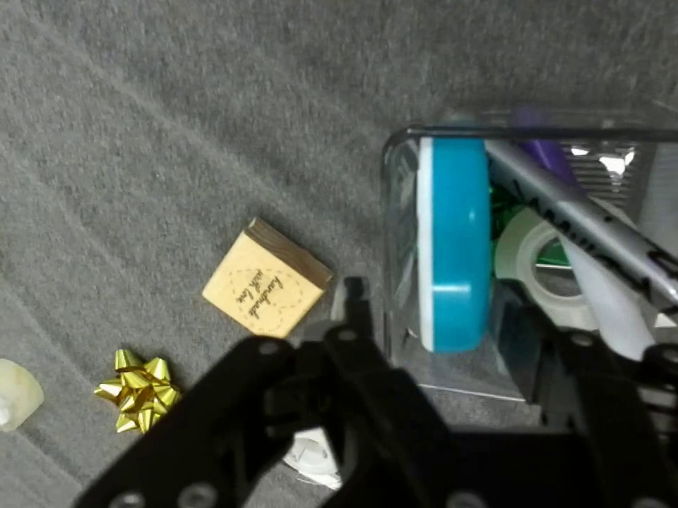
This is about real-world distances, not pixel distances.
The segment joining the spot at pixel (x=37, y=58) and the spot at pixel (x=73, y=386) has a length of 9.9 inches.
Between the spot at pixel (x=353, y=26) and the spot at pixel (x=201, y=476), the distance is 7.5 inches.
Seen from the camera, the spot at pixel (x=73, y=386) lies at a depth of 15.9 inches.
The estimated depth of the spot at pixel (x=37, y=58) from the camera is 10.6 inches.
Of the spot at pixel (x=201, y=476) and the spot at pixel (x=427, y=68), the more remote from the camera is the spot at pixel (x=427, y=68).
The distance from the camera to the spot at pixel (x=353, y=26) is 8.6 inches.
